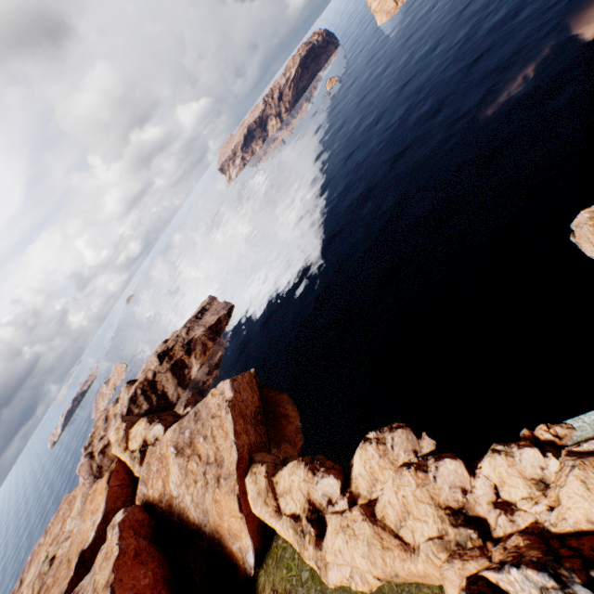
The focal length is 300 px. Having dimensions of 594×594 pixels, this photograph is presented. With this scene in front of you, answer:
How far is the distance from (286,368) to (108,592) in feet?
104

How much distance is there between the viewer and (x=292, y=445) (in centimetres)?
3878

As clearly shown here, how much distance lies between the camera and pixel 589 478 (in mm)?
15852

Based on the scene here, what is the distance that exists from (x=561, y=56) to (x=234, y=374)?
70.1 meters

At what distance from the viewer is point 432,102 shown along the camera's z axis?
56.9 meters

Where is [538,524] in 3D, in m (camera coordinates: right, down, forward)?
(14.07, 13.26, 17.28)

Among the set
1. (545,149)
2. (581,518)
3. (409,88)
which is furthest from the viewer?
(409,88)

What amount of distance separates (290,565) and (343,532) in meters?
8.94

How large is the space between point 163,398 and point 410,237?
67.5m

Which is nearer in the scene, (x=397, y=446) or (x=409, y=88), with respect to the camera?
(x=397, y=446)

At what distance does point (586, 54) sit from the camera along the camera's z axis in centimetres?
3606

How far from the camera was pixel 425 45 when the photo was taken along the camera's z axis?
242ft

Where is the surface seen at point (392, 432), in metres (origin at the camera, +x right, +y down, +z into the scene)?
(9.23, 13.11, 28.83)

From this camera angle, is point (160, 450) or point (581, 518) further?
point (160, 450)

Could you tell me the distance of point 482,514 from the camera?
20.0m

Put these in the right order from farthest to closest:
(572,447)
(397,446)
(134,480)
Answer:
(134,480), (397,446), (572,447)

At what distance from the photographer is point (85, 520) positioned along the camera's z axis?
5603 cm

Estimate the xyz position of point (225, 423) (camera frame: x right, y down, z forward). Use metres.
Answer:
(-9.68, 17.28, 40.50)

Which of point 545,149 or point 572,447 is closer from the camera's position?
point 572,447

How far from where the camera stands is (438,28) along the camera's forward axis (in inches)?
2874

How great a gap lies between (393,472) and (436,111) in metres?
59.4

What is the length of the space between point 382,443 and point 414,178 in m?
40.8

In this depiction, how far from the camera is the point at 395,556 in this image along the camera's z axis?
2119 centimetres
